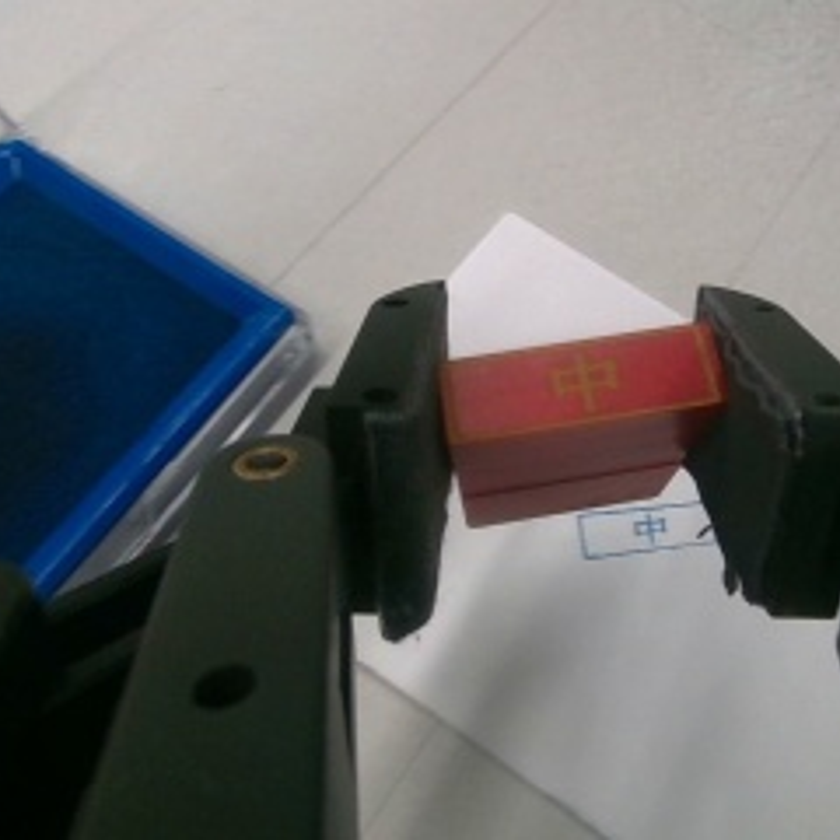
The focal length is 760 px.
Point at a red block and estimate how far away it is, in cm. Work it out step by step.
Position in the image: (575, 418)
Edges: (448, 446), (718, 403)
Span in pixels = √((718 − 448)² + (446 − 403)²) = 273 px
Real span ≈ 3.4 cm
Distance = focal length × real span / span in pixels = 760 × 3.4 / 273 = 9.5 cm
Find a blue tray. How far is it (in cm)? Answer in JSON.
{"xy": [19, 351], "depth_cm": 15.7}
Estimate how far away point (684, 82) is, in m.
0.222
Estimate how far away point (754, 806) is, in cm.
14.6
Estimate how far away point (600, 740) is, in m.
0.148
